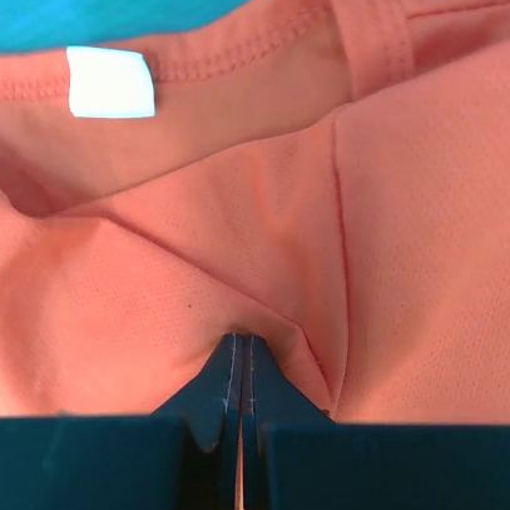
The span of the white label from edge to edge is 0.7 inches.
